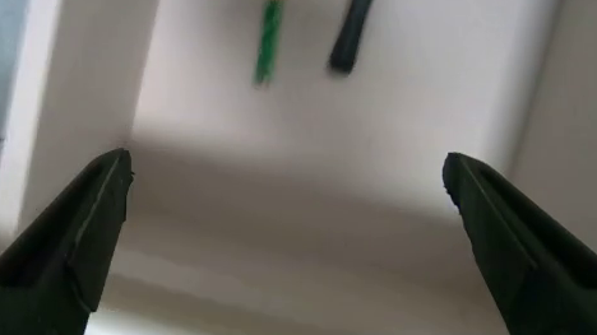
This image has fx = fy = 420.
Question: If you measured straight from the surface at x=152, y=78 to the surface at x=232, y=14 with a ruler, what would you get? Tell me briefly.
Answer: Somewhere around 3.4 in.

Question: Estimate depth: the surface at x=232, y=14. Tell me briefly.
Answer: Depth: 13.2 in.

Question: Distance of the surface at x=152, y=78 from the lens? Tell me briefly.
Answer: Looks like 13.4 in.

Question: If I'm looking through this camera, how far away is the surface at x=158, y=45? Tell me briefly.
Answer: Its depth is about 13.4 in.

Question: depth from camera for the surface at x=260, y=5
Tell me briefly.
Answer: Approximately 13.2 in.

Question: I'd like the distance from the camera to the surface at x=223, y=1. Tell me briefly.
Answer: I'd say 13.1 in.

